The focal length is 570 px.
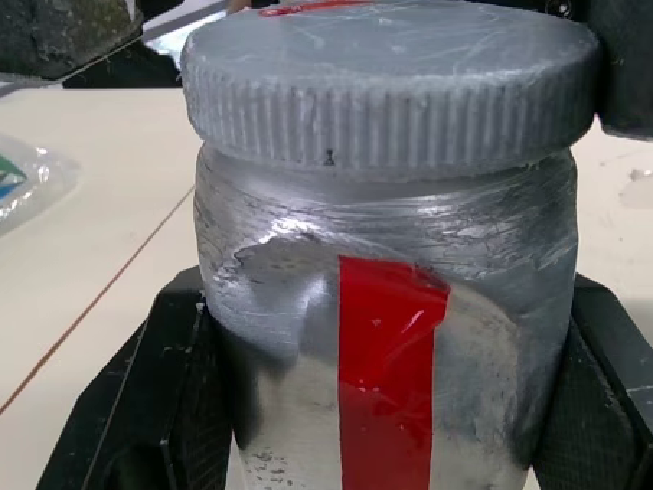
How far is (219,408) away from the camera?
7.9 cm

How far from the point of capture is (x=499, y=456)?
0.07 meters

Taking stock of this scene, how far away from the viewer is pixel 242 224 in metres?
0.06

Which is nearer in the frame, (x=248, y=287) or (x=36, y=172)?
(x=248, y=287)

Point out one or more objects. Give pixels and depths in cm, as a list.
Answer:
- jar (378,356): 6.3 cm
- lid (391,77): 5.2 cm

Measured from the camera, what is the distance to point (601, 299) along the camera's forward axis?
7.4 cm

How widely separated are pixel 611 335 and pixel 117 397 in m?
0.06

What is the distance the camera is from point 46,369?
27.0cm

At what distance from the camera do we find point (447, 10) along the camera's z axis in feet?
0.25

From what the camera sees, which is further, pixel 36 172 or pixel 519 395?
pixel 36 172

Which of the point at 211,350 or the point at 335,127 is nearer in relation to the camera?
the point at 335,127

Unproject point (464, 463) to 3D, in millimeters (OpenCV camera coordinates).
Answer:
(17, 27, 71)

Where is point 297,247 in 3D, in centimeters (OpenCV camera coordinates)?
(-0.3, 0.0, 6.0)

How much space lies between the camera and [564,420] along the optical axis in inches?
2.83

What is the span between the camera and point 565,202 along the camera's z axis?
6.3 centimetres

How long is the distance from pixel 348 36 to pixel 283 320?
0.107 feet

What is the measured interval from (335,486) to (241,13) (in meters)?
0.06

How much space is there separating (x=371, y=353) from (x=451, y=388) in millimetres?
10
